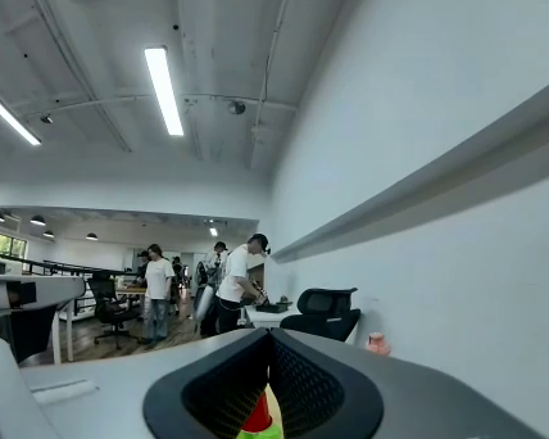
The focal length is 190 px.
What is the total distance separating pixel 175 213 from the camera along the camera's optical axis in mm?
3144

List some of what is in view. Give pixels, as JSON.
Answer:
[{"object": "red cup", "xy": [259, 413]}]

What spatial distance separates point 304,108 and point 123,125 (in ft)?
9.76

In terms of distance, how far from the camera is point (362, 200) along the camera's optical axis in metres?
0.94

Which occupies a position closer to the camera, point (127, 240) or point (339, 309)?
point (339, 309)

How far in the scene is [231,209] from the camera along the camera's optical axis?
339.9 centimetres

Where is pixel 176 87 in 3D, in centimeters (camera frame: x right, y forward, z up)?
(-120.0, 200.8, 165.4)

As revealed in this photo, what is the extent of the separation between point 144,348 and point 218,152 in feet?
11.08

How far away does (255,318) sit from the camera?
1549 millimetres

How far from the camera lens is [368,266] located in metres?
1.04

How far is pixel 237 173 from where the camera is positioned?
3622 millimetres

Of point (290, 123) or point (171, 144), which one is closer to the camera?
point (290, 123)

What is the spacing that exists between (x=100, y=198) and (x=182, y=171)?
1.66m

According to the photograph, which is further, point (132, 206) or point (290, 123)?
point (132, 206)

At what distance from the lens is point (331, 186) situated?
4.208 ft

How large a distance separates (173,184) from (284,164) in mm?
2045

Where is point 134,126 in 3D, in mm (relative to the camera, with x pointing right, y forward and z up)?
(-2369, 2701, 1628)

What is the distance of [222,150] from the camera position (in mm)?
3329
